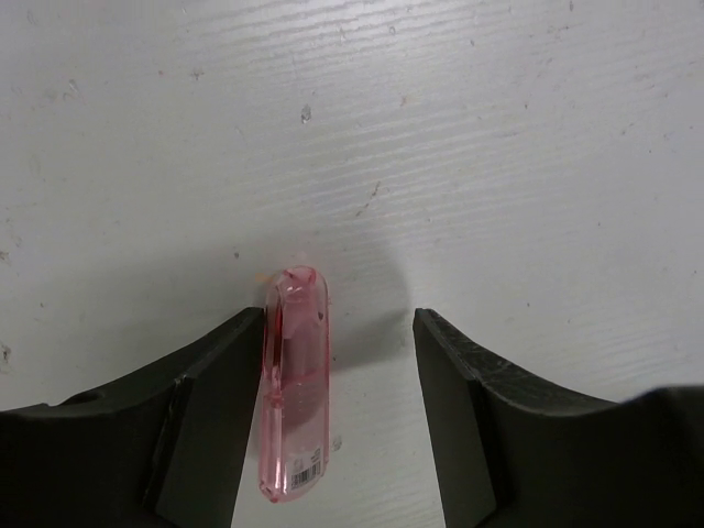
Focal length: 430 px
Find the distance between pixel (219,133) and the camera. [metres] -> 0.135
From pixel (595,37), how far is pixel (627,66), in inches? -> 0.6
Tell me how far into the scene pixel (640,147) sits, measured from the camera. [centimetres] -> 15.9
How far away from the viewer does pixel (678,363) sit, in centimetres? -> 18.9
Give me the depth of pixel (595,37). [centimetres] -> 14.6
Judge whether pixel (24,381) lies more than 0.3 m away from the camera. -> no
